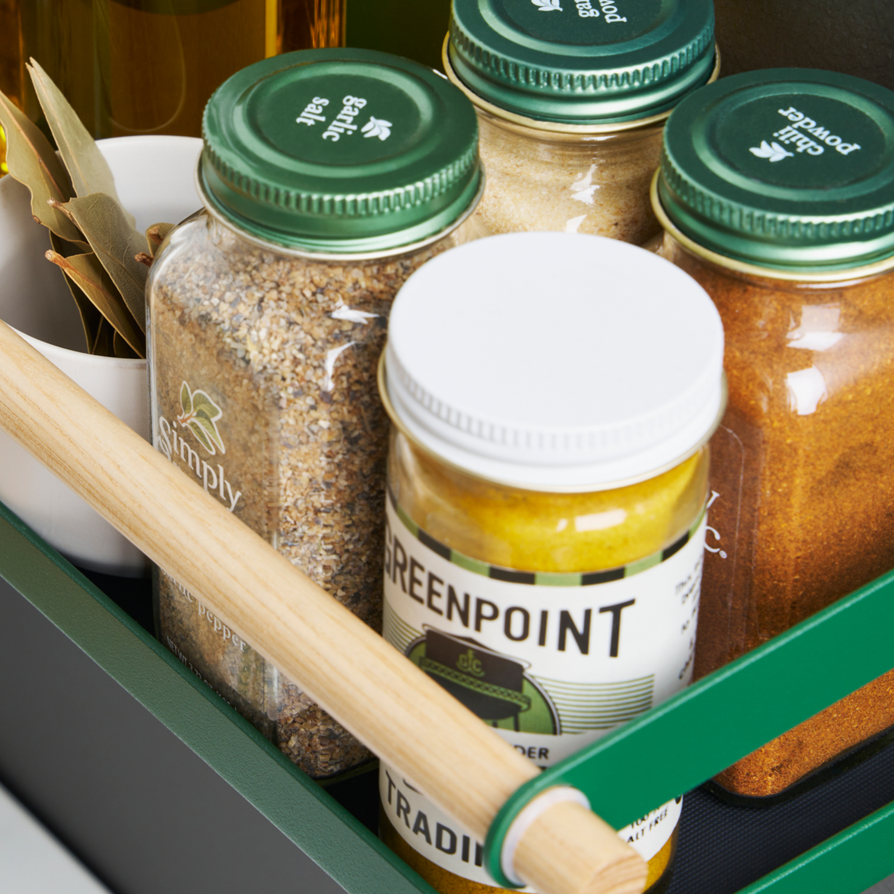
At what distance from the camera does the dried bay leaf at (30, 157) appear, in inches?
about 16.2 inches

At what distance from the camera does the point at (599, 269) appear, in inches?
about 13.4 inches

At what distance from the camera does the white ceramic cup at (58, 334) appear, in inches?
about 18.0 inches

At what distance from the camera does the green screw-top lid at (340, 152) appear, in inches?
about 13.4 inches

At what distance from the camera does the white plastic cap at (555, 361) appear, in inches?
about 12.8 inches

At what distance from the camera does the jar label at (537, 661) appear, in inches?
about 13.3 inches

